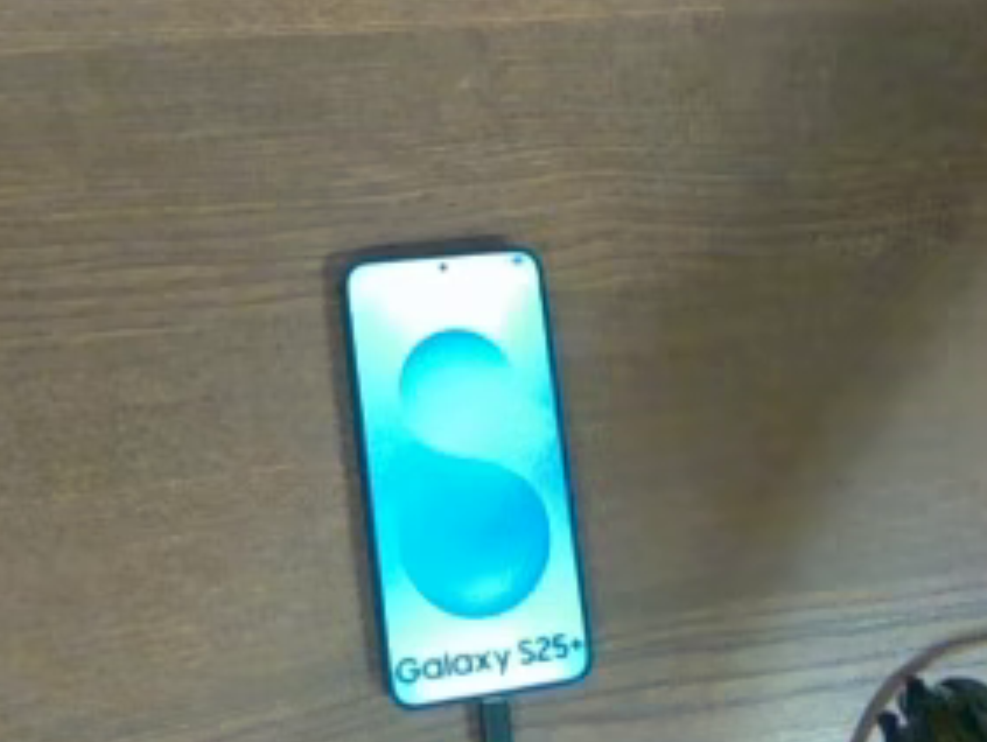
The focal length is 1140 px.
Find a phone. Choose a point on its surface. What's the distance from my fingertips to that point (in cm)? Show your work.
Where the fingertips would meet: pixel (379, 730), depth ≈ 9.5 cm
Phone: pixel (470, 495), depth ≈ 40.7 cm
Forward = object depth - fingertip depth = 40.7 - 9.5 = 31.2 cm
Right of the fingertips ≈ 2.9 cm
Down from the fingertips ≈ 2.6 cm
Straight-line distance = √(forward² + right² + down²) = √(31.2² + 2.9² + 2.6²) = 31.4 cm
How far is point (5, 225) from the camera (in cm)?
39.3
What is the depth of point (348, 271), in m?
0.42
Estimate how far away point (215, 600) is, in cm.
39.1
